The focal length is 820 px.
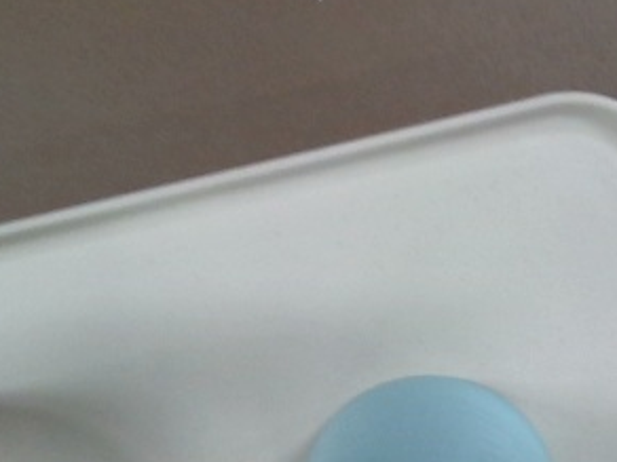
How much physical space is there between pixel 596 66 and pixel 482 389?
0.322 ft

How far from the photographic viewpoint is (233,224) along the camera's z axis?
0.238 meters

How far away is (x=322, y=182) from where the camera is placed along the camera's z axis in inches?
9.22

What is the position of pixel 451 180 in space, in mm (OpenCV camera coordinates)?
(41, -14, 229)

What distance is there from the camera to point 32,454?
249mm

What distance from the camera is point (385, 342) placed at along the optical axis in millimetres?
234

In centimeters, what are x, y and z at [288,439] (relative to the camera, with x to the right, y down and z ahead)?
(-0.5, 6.1, 24.0)

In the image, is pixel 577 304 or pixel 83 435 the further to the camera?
pixel 83 435

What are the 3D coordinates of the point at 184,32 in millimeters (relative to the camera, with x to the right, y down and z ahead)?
(-34, -55, 238)

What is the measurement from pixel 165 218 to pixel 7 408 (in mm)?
72

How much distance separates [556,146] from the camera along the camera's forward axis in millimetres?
225

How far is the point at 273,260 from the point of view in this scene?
0.237 m

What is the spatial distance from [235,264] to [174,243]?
0.060 feet

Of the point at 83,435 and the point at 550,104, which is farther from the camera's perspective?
the point at 83,435

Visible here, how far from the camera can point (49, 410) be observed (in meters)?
0.247

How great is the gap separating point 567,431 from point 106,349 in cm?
13.5

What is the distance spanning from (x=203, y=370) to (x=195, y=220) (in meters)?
0.043

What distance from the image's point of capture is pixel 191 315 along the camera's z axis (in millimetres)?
241

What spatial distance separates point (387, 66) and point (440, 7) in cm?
2.2

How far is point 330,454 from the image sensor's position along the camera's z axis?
0.738ft
